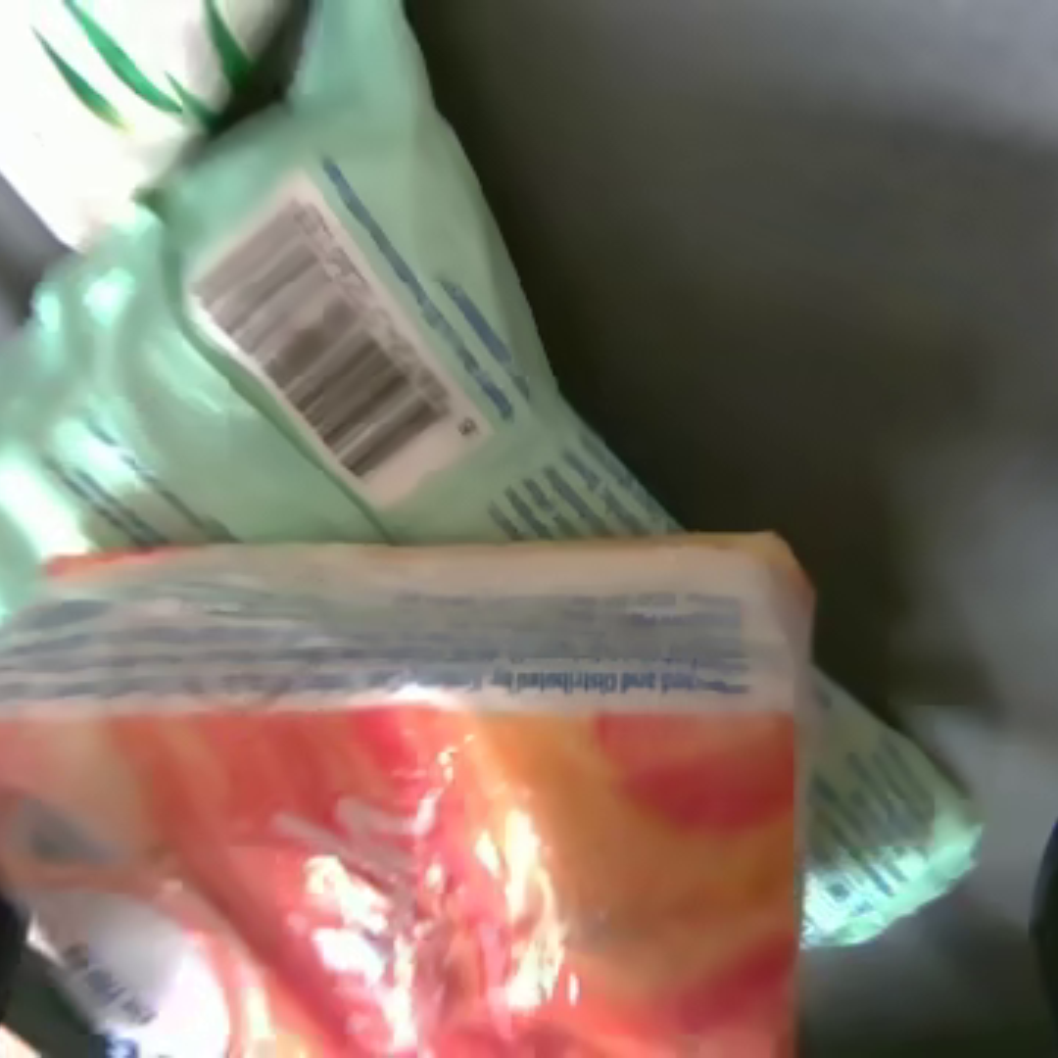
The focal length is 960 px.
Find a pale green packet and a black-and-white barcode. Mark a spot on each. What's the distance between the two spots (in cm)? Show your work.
Pale green packet: at (265, 383), depth: about 9.1 cm
Black-and-white barcode: at (280, 292), depth: about 8.8 cm
Gap across the image: about 0.8 cm
Depth gap = 9.1 - 8.8 = 0.3 cm
Total distance = sqrt(gap across the image^2 + depth gap^2) = sqrt(0.8^2 + 0.3^2) = 0.9 cm
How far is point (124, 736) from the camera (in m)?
0.075
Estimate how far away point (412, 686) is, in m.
0.073
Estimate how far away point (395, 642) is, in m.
0.078
